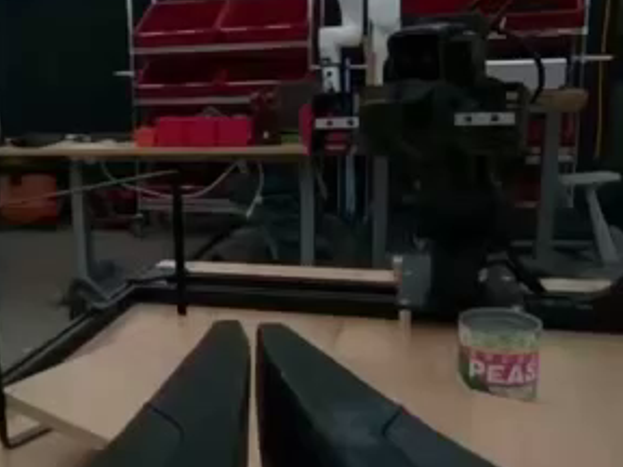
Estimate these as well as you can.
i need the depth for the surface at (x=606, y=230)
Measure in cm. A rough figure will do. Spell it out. three hundred fourteen centimetres
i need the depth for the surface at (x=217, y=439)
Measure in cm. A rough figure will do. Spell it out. seven centimetres
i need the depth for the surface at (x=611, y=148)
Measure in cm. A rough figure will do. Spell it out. three hundred twenty-nine centimetres
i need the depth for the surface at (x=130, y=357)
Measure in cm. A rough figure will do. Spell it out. fifty-five centimetres
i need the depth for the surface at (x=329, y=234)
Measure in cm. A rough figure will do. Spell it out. three hundred sixty-three centimetres
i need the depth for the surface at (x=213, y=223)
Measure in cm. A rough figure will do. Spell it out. four hundred ten centimetres
